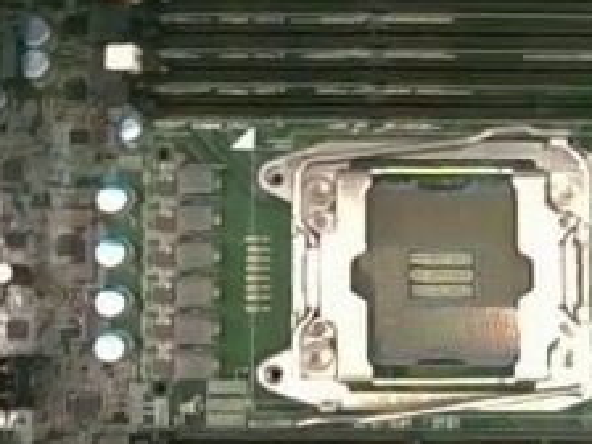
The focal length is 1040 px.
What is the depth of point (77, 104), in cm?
29.8
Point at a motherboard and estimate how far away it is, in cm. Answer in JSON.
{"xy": [347, 292], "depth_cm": 29.0}
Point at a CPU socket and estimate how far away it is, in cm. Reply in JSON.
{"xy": [440, 252], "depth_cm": 29.3}
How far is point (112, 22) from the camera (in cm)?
28.4
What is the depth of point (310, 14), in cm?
29.7
